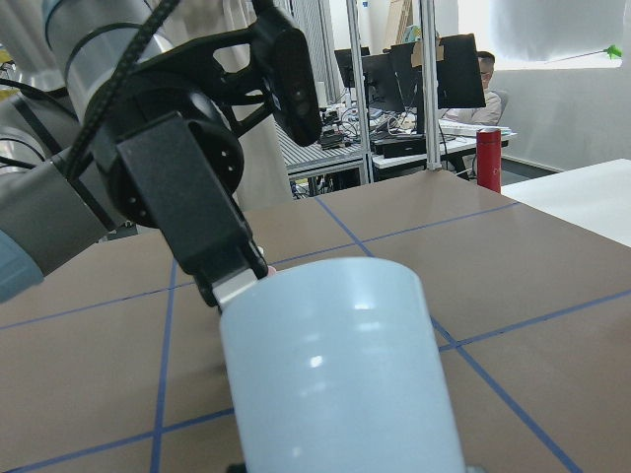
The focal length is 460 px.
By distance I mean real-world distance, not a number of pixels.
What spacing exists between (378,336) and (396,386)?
0.01 m

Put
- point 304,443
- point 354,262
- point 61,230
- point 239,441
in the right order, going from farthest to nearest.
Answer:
point 239,441, point 61,230, point 354,262, point 304,443

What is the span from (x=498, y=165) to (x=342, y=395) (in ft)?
4.20

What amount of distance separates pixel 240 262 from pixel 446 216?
89.1 centimetres

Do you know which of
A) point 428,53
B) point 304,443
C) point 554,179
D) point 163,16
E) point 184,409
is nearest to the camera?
point 304,443

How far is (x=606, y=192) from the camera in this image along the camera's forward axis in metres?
1.30

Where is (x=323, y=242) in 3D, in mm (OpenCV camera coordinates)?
(16, 18, 1019)

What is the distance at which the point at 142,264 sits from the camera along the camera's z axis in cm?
105.7

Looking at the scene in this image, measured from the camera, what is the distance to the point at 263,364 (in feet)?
0.45

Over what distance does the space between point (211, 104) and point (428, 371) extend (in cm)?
21.6

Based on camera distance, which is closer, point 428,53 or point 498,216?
point 498,216

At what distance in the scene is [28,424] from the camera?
1.970ft

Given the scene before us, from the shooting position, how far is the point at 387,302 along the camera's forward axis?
13.8cm

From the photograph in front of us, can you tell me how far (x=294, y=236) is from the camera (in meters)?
1.08

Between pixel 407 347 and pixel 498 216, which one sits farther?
pixel 498 216

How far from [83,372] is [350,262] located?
0.69m

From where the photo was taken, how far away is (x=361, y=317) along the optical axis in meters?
0.13

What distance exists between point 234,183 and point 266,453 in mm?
187

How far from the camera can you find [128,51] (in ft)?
0.71

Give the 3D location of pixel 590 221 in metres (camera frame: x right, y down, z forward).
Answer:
(0.689, -0.035, 1.148)

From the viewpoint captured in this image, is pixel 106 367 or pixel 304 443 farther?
pixel 106 367

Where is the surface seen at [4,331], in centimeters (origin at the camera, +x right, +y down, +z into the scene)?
(-58.9, 18.2, 85.6)

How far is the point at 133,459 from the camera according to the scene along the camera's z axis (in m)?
0.52
